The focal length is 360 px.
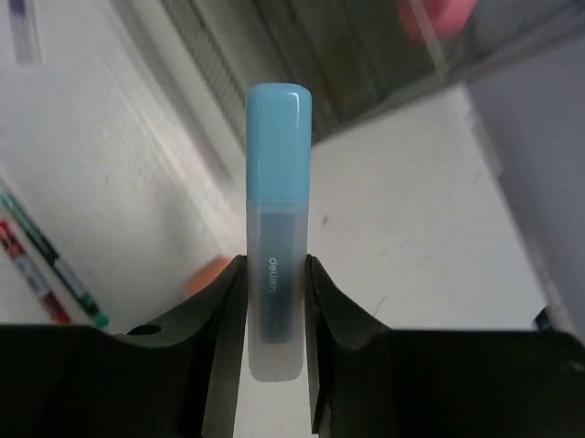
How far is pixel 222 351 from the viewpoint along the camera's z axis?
8.6 cm

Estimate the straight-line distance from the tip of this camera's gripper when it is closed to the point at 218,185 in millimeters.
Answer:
169

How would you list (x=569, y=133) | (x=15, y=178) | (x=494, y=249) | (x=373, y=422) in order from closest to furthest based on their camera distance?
(x=373, y=422) → (x=15, y=178) → (x=569, y=133) → (x=494, y=249)

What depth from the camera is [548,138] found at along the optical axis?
0.370 metres

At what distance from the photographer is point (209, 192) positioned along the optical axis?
29.9 cm

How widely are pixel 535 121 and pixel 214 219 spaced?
344mm

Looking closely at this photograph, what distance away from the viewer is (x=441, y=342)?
0.109 feet

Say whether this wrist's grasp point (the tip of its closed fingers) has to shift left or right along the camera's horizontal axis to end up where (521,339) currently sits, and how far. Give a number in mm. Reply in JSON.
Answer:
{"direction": "right", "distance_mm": 28}

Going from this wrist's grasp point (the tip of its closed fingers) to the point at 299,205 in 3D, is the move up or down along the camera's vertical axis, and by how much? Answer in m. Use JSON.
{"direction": "up", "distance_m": 0.023}

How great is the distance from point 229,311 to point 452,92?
402 millimetres

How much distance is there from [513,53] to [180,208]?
0.255m

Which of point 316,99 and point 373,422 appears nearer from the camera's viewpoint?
point 373,422

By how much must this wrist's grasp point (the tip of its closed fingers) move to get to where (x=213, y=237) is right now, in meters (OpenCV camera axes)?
(-0.060, -0.005, 0.151)

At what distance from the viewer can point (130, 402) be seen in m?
0.046

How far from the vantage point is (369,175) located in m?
0.359

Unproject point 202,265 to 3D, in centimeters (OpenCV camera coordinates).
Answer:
(-7.5, 3.4, 29.7)

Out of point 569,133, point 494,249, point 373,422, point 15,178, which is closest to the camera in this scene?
point 373,422

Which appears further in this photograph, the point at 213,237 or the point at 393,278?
the point at 393,278

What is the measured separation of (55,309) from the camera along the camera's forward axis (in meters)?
0.253

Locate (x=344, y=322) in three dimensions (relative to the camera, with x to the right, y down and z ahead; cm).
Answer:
(1.2, 2.2, 8.1)

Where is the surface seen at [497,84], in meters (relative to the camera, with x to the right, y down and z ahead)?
(0.220, -0.151, 0.381)

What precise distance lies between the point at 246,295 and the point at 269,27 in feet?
0.779

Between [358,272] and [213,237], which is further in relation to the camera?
[358,272]

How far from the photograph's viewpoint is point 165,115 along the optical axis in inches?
11.21

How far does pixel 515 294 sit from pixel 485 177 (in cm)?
15.5

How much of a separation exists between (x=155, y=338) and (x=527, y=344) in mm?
59

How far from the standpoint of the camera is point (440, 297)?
0.396 metres
